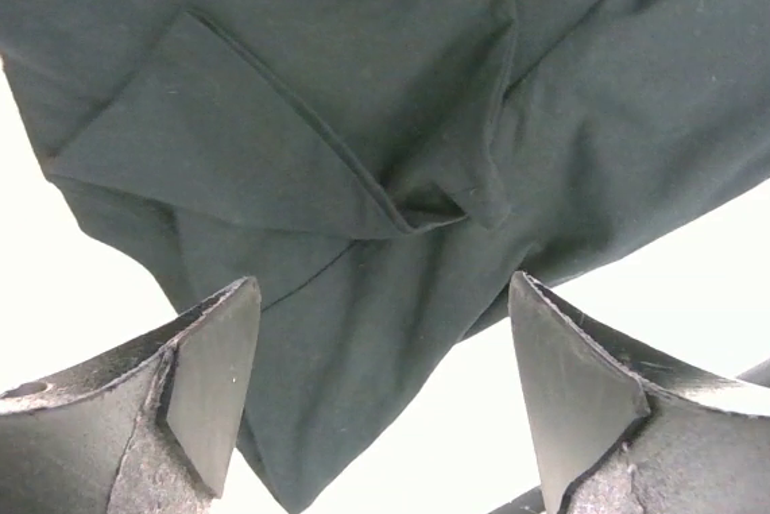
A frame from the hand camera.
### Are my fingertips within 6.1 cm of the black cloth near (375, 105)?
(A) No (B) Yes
A

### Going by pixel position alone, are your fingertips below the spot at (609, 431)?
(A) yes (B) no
B

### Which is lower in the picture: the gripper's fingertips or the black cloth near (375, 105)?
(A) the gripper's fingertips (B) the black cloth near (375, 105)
A

